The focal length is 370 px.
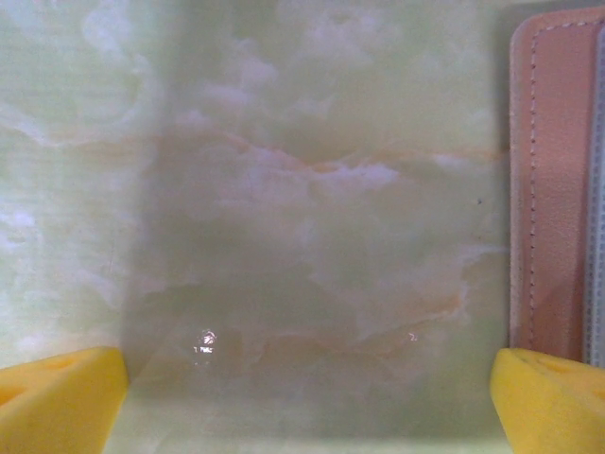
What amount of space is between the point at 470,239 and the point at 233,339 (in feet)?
0.20

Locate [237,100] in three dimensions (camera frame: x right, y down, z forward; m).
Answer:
(-0.014, -0.028, 0.082)

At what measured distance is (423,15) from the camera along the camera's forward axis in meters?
0.08

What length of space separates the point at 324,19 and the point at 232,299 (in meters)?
0.07

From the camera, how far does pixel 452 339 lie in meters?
0.09

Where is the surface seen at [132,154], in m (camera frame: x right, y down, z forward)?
(-0.039, -0.016, 0.085)

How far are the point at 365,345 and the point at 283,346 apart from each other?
21 millimetres

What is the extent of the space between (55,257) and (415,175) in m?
0.09

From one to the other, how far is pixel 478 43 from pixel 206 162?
6.5cm

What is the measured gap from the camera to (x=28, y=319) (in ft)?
0.30

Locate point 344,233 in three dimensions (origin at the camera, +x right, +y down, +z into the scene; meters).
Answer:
(0.010, 0.002, 0.087)

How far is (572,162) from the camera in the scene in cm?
8.4

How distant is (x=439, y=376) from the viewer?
0.09 metres

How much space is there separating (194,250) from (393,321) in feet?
0.17

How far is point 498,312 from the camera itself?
0.297 feet

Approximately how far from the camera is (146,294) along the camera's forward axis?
3.57 inches

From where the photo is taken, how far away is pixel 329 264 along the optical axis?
3.50 inches

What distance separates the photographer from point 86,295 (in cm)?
9.1
